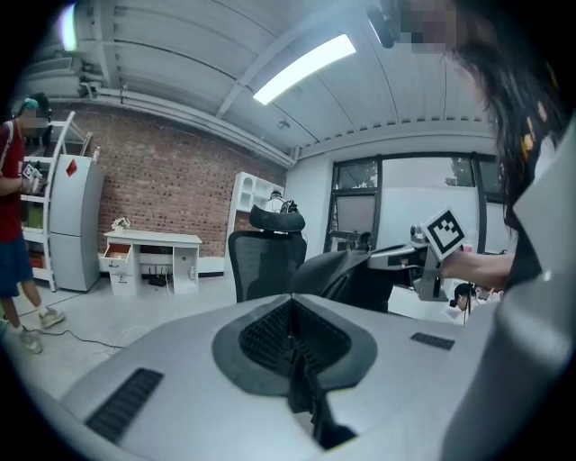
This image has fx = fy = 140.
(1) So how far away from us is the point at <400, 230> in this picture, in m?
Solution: 1.76
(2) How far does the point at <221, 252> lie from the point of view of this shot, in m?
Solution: 2.30
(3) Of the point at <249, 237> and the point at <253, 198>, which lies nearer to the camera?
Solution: point at <249, 237>
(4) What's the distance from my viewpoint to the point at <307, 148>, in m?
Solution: 2.64
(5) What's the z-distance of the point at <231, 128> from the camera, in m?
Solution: 1.74
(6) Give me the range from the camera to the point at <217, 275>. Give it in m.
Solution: 2.24
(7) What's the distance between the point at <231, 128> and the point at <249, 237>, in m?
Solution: 2.00
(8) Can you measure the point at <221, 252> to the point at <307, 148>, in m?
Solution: 2.72
